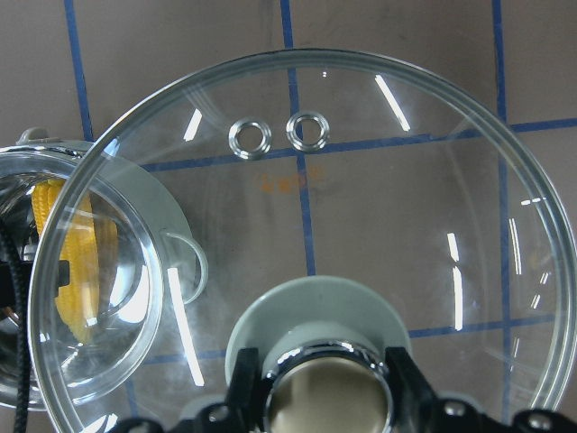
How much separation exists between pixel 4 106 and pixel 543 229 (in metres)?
0.55

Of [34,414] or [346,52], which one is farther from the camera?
[34,414]

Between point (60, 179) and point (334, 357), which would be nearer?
point (334, 357)

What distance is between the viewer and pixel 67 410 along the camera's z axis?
20.0 cm

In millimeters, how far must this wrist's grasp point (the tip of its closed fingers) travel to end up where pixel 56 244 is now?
130

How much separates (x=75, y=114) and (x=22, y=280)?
0.785 ft

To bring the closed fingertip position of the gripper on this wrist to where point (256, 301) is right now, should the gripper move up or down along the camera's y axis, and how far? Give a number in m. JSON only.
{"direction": "up", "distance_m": 0.025}

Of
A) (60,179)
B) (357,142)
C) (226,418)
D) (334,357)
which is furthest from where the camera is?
(357,142)

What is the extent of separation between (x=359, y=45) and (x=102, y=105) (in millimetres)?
302

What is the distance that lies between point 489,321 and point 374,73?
0.40m

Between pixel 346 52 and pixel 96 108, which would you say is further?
pixel 96 108

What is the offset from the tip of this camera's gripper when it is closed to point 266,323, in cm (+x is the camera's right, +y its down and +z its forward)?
(-2.2, -1.7, 0.3)

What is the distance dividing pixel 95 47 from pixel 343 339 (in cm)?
46.8

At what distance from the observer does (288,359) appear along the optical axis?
0.14 metres

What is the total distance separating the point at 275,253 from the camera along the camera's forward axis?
1.609 feet

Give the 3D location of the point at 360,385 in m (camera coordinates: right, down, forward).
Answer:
(0.021, 0.056, 0.135)

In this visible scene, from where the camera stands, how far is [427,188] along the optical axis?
0.47 metres

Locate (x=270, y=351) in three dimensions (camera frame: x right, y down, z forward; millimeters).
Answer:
(-9, 51, 155)

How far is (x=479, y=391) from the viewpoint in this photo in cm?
46.9

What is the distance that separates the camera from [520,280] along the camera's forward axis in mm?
466

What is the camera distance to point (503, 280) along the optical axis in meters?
0.47

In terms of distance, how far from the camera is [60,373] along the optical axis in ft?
0.66

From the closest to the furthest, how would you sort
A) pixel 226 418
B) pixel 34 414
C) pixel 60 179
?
pixel 226 418, pixel 60 179, pixel 34 414

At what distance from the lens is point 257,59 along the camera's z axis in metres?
0.18

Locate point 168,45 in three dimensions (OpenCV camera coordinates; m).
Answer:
(-0.142, -0.190, 0.471)

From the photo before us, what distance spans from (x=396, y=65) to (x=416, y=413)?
135 millimetres

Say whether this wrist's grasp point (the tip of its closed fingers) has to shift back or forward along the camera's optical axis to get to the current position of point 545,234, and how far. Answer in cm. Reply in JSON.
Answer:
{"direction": "forward", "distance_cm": 3.6}
